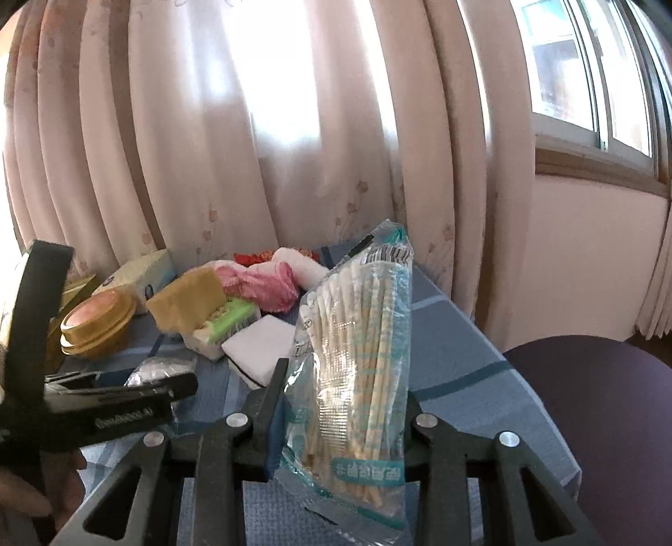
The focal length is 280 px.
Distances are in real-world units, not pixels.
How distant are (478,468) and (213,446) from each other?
0.076m

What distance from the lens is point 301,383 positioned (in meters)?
0.098

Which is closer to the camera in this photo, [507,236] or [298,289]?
[298,289]

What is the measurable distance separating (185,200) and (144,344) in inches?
9.13

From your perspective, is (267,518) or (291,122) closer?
(267,518)

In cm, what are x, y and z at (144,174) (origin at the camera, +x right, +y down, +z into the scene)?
(-29.8, -16.2, 35.1)

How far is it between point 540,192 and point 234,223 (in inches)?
19.91

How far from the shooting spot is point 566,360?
1.008 feet

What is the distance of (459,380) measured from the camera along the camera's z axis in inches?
7.04

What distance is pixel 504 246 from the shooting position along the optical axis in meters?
0.379

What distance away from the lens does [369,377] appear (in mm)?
84

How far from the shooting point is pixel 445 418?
0.153 m

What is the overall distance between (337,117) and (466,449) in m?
0.404

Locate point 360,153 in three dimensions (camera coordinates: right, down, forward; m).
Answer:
(0.037, -0.177, 0.391)

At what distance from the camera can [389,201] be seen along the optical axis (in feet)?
1.434

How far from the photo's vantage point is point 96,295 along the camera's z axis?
279 millimetres

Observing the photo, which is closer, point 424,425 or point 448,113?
point 424,425
